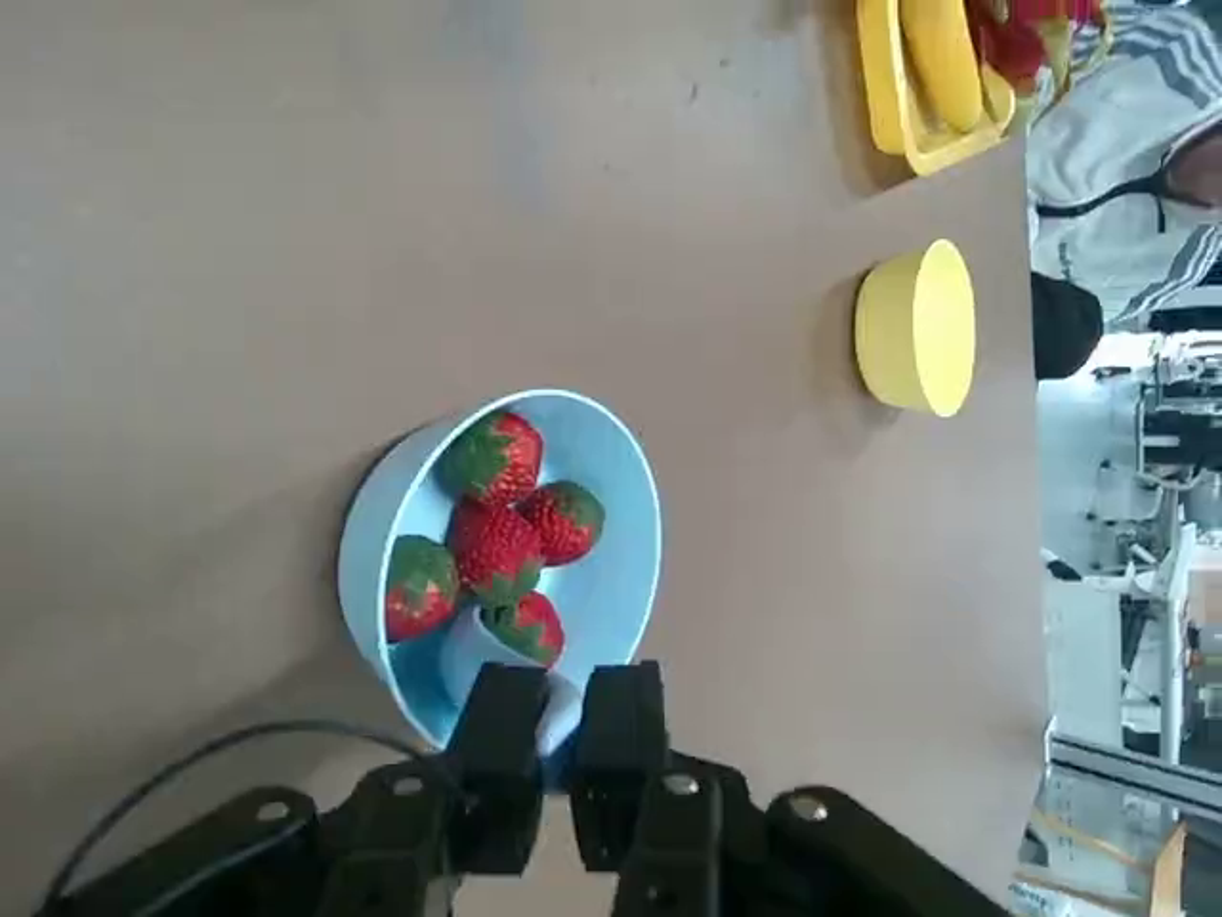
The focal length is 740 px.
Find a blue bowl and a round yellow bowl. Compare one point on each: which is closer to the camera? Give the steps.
Blue bowl: pixel (600, 593), depth ≈ 28.5 cm
Round yellow bowl: pixel (913, 329), depth ≈ 45.4 cm
Comparison: 28.5 < 45.4
Closer: blue bowl
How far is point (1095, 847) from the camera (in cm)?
308.3
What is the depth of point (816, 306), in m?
0.459
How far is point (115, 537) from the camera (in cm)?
19.1
